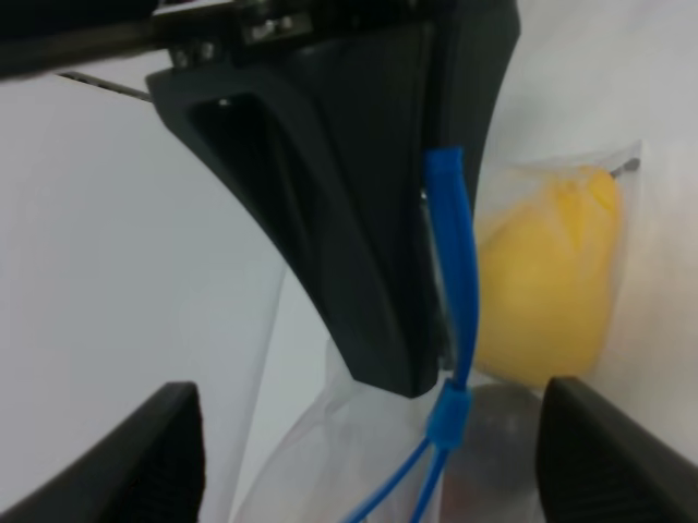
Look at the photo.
What depth would a depth sensor at the camera report for the yellow fruit seen at (546, 283)?
[A] 9 inches
[B] 3 inches
[C] 1 inch
[D] 5 inches
A

How far into the scene is the zip strip seen at (456, 272), counting from the camera?
[A] 10 inches
[B] 49 inches
[C] 5 inches
[D] 22 inches
C

I need to know: is the surface at (494, 453) nearer the camera than the surface at (228, 123) is?
[A] No
[B] Yes
A

Which one is more in the foreground, the surface at (377, 69) or the surface at (142, 235)?
[A] the surface at (377, 69)
[B] the surface at (142, 235)
A

Need depth of the surface at (320, 47) from the camera.
[A] 4 inches
[B] 7 inches
[C] 15 inches
A

Let me know the depth of the surface at (49, 457).
[A] 10 inches
[B] 60 inches
[C] 33 inches
[D] 18 inches
D

Could you estimate how far the surface at (92, 342) is from the camera?
[A] 25 inches
[B] 18 inches
B

